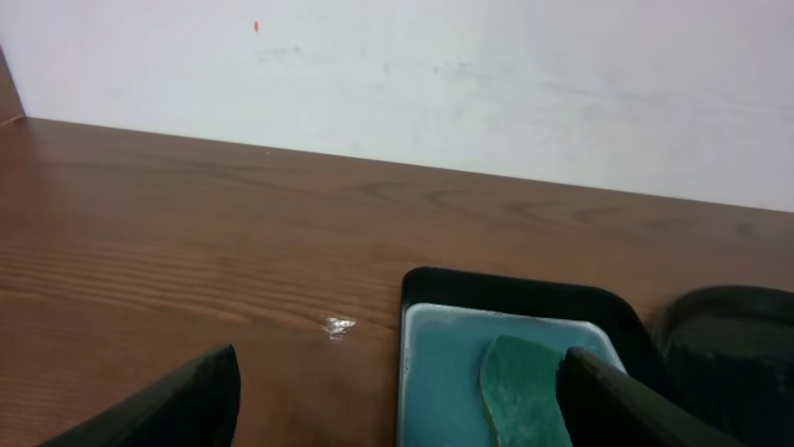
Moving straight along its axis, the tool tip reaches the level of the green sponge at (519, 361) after 0.132 m.
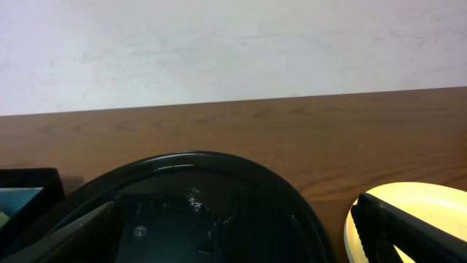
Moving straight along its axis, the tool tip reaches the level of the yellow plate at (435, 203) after 0.141 m.
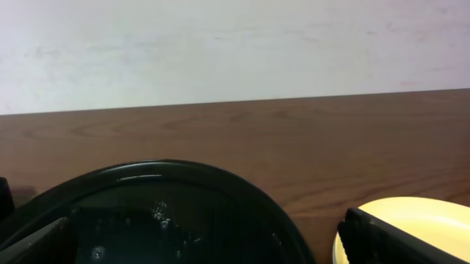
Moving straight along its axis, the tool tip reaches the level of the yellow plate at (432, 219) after 0.141 m.
